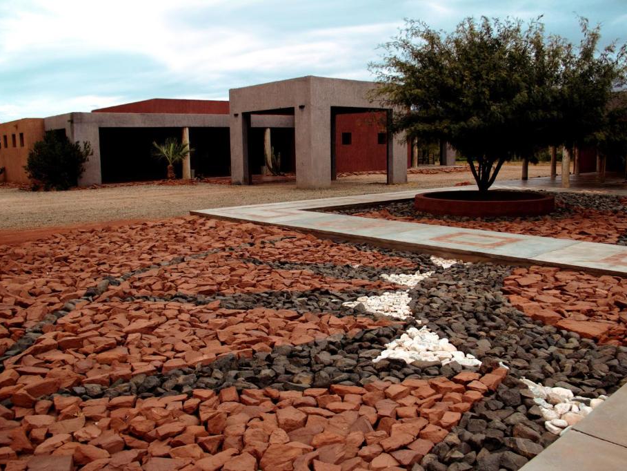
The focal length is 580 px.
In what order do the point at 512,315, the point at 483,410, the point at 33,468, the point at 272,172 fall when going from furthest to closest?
1. the point at 272,172
2. the point at 512,315
3. the point at 483,410
4. the point at 33,468

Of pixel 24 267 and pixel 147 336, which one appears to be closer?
pixel 147 336

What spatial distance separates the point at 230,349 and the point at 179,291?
1.59 metres

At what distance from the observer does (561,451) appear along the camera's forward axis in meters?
2.28

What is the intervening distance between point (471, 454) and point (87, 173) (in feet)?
66.2

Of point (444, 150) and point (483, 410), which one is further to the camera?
point (444, 150)

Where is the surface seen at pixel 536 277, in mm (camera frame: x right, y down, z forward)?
(1998, 373, 5228)

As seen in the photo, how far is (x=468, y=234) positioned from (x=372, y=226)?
1313 millimetres

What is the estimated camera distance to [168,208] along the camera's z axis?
1186 centimetres

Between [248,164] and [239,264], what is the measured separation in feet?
45.9

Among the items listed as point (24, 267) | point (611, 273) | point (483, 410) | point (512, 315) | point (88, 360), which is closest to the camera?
point (483, 410)

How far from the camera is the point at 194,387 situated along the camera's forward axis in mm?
3054

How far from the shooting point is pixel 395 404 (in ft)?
9.29

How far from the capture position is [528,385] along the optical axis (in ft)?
10.2

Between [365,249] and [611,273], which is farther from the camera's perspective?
[365,249]

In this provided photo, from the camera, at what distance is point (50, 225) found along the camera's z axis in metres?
9.69

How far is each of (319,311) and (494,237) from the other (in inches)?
134

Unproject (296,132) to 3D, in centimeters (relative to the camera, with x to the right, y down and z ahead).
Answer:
(-49, -305, 1723)

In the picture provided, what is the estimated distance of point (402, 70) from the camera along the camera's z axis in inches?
409

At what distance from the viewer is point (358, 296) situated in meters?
4.91

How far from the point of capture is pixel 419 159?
114 feet

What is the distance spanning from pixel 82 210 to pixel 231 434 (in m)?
10.5

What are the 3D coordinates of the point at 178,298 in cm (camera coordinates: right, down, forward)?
(-112, 52, 483)
